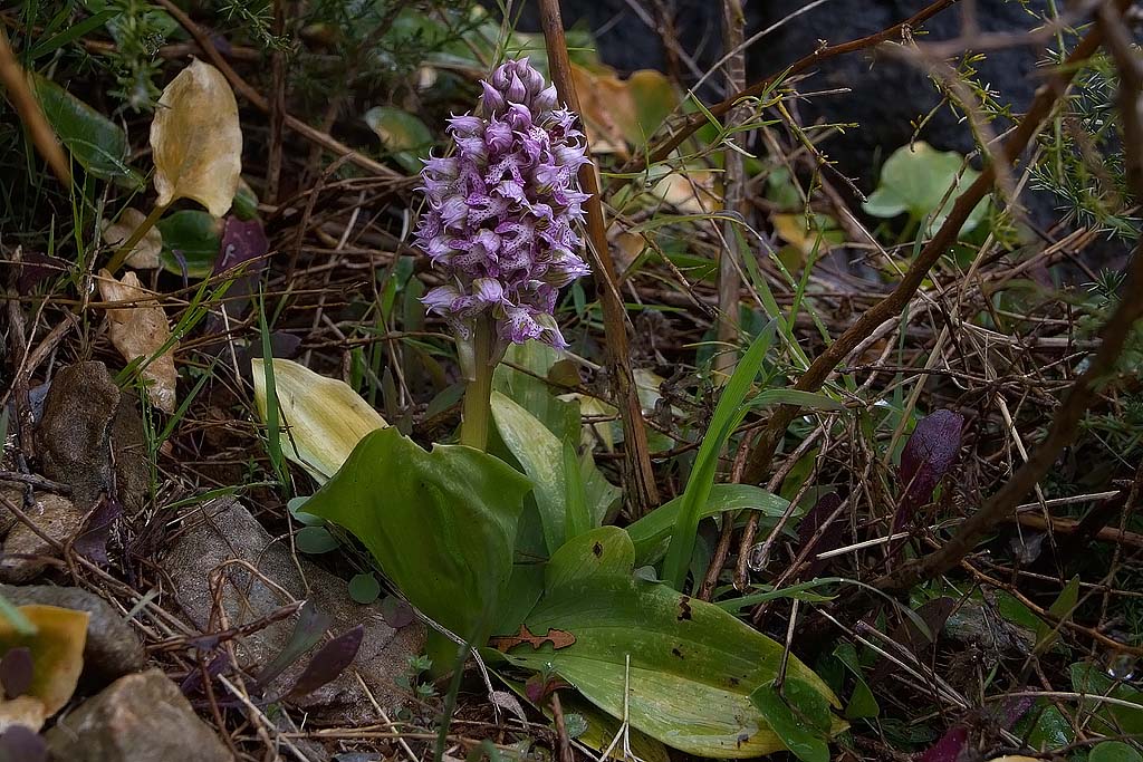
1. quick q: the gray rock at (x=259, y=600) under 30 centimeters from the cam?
No.
